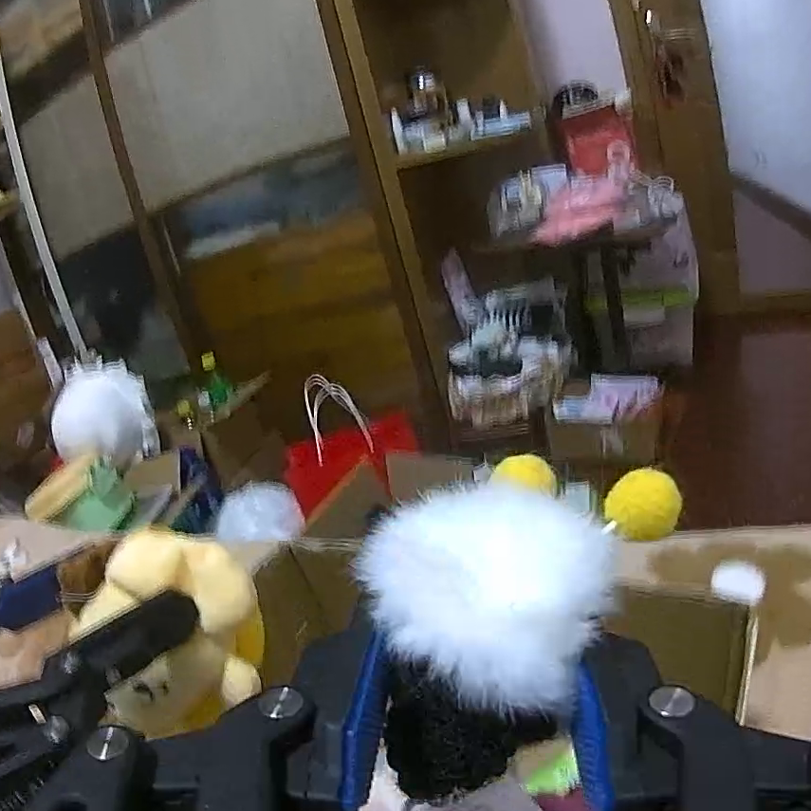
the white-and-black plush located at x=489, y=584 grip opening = 3.7 cm
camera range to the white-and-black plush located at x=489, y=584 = 9.7 cm
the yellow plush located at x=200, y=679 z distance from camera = 17.2 cm
